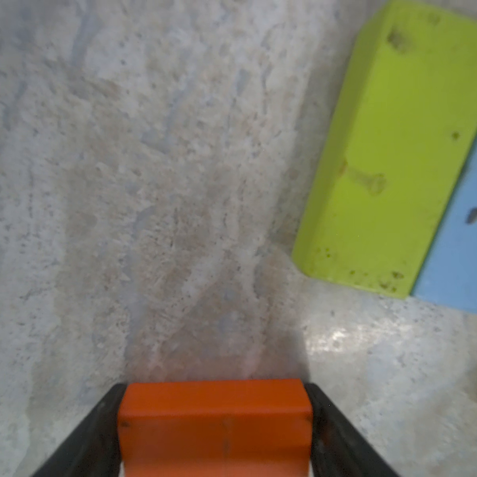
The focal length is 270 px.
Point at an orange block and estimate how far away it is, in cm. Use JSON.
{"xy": [210, 428], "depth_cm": 7.9}
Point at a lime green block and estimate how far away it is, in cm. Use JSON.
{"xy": [427, 63], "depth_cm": 5.9}
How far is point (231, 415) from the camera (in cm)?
7.9
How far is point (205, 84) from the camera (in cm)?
7.1
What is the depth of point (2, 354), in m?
0.091
